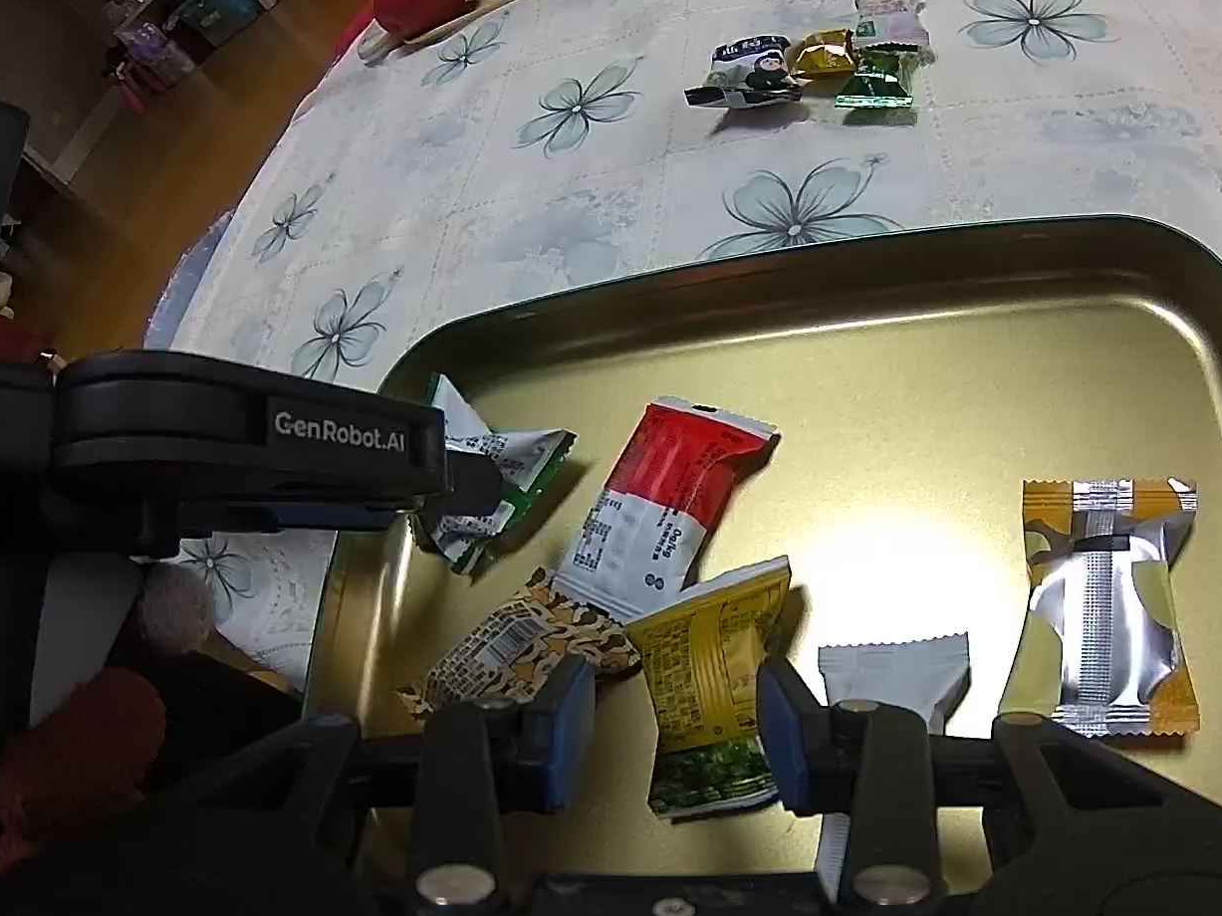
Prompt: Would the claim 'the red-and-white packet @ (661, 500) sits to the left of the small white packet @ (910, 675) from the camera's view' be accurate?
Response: Yes.

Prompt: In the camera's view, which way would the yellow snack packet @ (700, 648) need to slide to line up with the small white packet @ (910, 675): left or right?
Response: Right.

